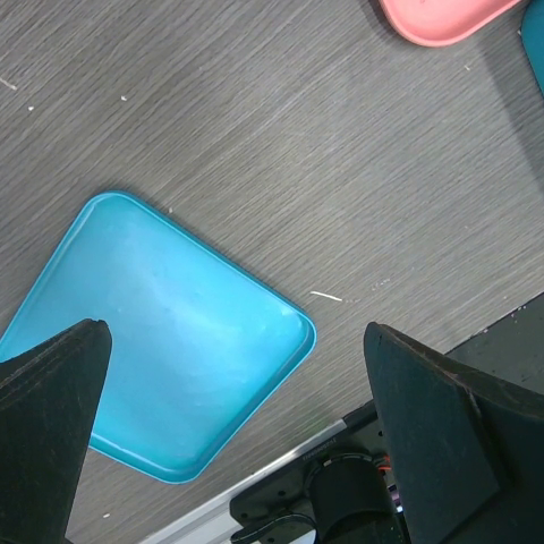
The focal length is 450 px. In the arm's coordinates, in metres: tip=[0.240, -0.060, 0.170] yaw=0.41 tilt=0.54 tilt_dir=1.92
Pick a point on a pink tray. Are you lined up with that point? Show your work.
Pink tray: at (434, 23)
Where the gripper would land: (229, 223)
Gap right in the image ≈ 0.121 m
Gap up in the image ≈ 0.120 m
Image right, in the arm's axes = (cos(yaw), sin(yaw)) = (cos(0.41), sin(0.41)) = (0.917, 0.399)
Image up, in the arm's axes = (-sin(yaw), cos(yaw)) = (-0.399, 0.917)
Move = gap right × image right + gap up × image up = 0.121 × (0.917, 0.399) + 0.120 × (-0.399, 0.917) = (0.063, 0.158) m
Target = tip + move = (0.240, -0.060) + (0.063, 0.158) = (0.303, 0.098) m
Distance to move = √(0.063² + 0.158²) = 0.170 m
Lined up (within 0.02 m)? 0.170 ≥ 0.02, so no
